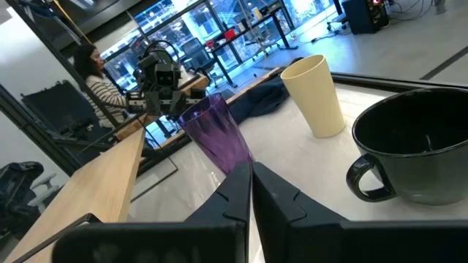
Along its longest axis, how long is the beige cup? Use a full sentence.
In real life, the beige cup is about 5.7 in long.
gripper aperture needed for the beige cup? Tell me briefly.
The beige cup is approximately 2.5 in in width.
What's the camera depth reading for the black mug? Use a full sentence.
The photo places the black mug at a depth of 10.7 in.
